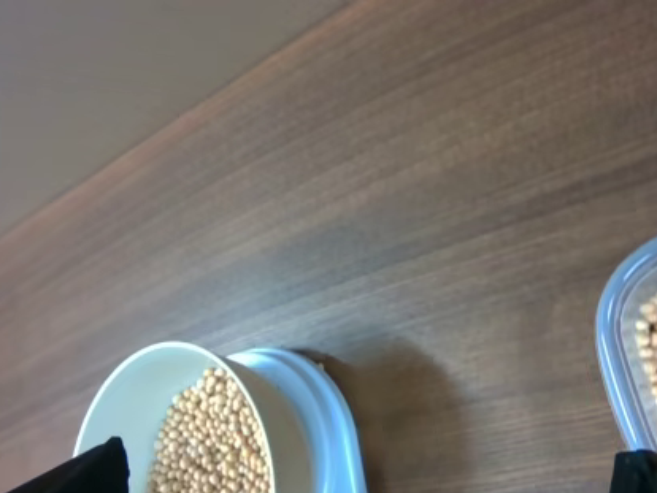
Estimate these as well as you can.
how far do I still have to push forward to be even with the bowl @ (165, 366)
Still 20.0 centimetres.
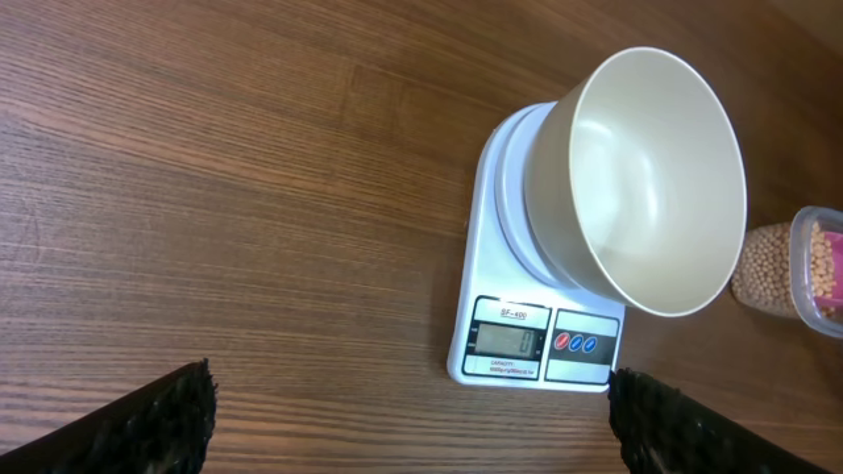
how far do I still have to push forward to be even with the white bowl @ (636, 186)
Still 24.8 centimetres.
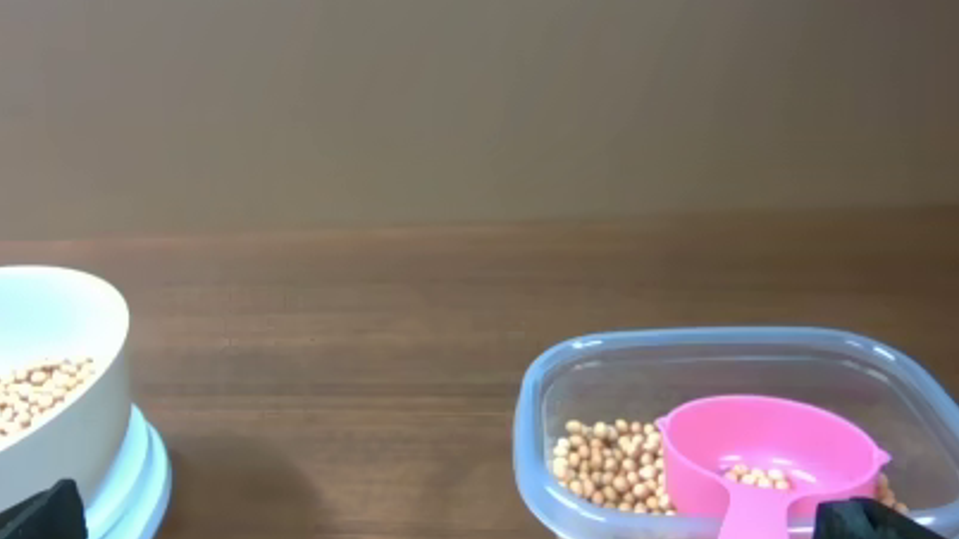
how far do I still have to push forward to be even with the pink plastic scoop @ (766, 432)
Still 17.8 centimetres.
